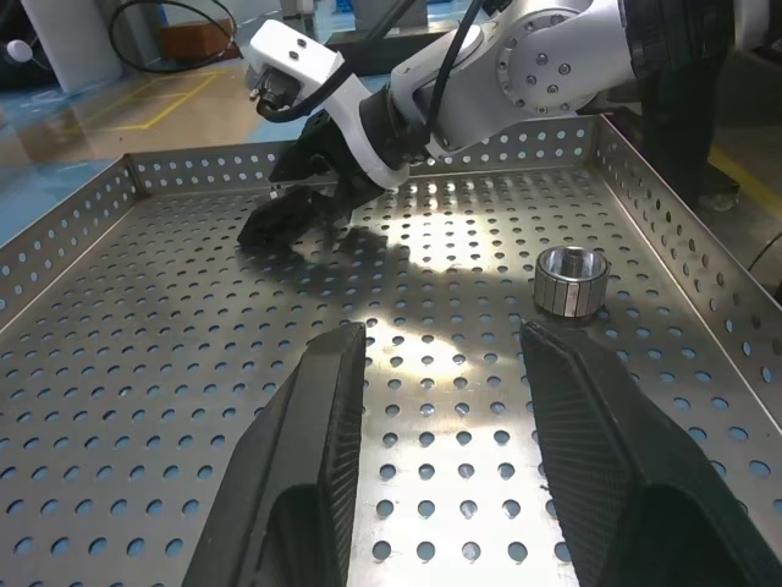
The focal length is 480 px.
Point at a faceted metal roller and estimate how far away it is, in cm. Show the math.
Position in the image: (571, 274)
Endpoints: (535, 279), (606, 284)
Span in pixels = √((606 − 535)² + (284 − 279)²) = 71 px
Physical span ≈ 3.4 cm
Distance from the camera = focal length × physical span ÷ span in pixels = 480 × 3.4 ÷ 71 = 23.0 cm
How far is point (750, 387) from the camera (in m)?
0.195
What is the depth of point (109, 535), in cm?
17.6
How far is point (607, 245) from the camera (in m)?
0.291
